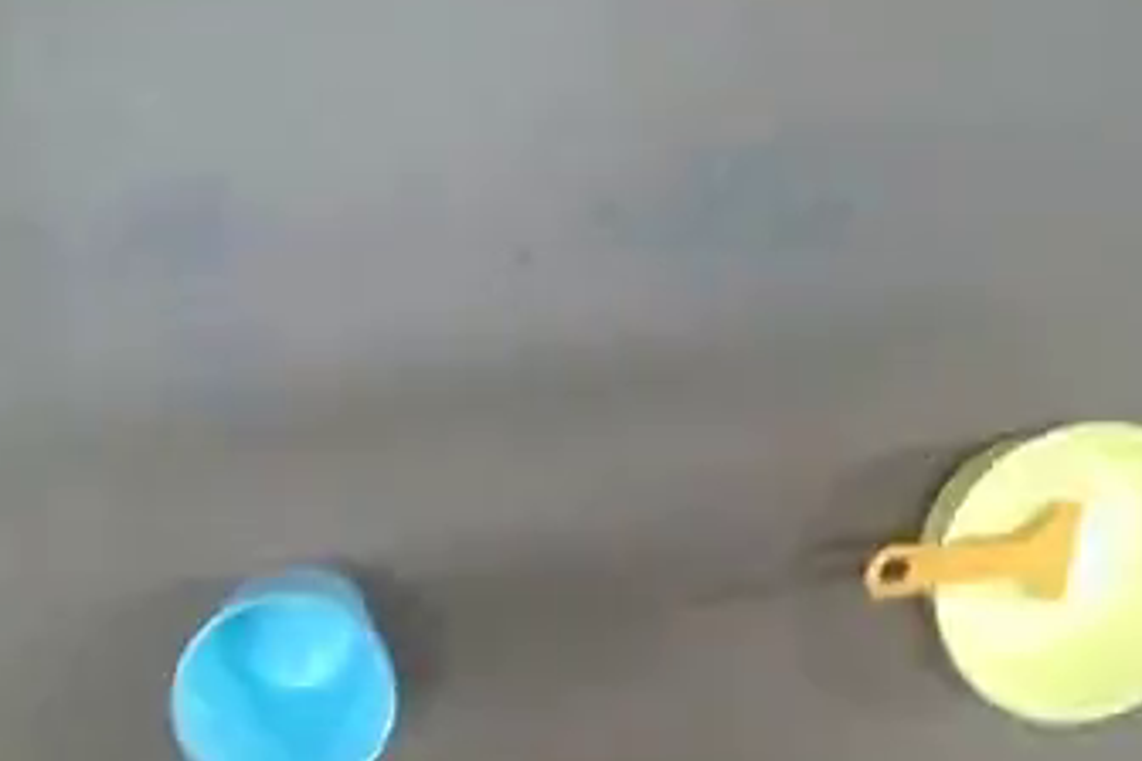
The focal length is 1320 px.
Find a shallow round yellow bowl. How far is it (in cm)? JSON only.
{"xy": [1079, 657], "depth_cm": 54.0}
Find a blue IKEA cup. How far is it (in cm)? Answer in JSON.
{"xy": [287, 674], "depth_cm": 53.1}
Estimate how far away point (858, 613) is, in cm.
54.9
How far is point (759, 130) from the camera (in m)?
0.51
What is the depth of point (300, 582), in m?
0.50
